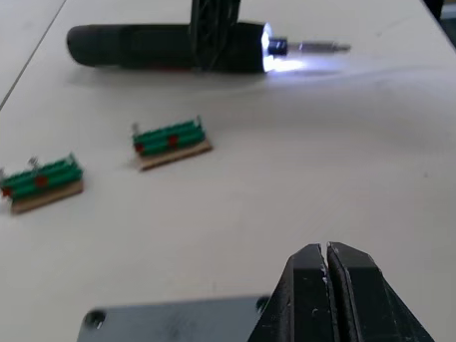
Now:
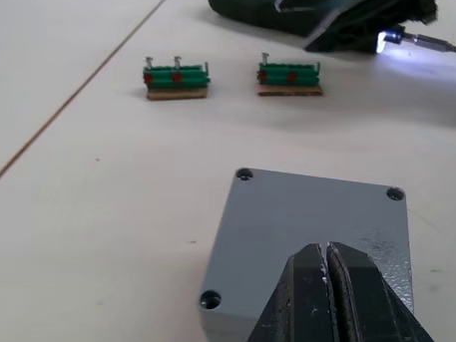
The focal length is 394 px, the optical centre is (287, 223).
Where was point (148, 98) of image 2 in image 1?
[13, 212]
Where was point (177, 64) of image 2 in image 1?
[34, 167]
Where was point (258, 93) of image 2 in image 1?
[142, 168]
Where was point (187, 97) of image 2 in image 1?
[59, 198]
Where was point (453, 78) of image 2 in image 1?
[348, 86]
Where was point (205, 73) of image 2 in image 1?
[72, 165]
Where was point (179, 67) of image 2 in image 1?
[38, 169]
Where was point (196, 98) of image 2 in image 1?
[70, 195]
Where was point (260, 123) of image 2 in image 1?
[150, 205]
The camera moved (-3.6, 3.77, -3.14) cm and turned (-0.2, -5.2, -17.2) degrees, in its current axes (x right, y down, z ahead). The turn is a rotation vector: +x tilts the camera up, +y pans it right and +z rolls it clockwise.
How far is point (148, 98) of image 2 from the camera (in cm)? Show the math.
Match in image 1: (13, 212)
Lens distortion: too large to triangulate
Depth ≈ 28.5 cm
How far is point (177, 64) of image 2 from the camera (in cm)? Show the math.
Match in image 1: (34, 167)
Lens distortion: small
With the camera's turn undone = (34, 167) rotated by (0.2, 5.2, 17.2) degrees = (107, 105)
Parallax in x = 107 - 177 = -70 px
Pixels from centre = 107 - 287 = -180 px
Depth = (focal length * move right - pixels from centre * move ahead) / parallax = (394 * (-3.6) - (-180) * (-3.14)) / (-70) = (-1418.4 - 565.2) / (-70) = -1983.6 / (-70) = 28.3 cm
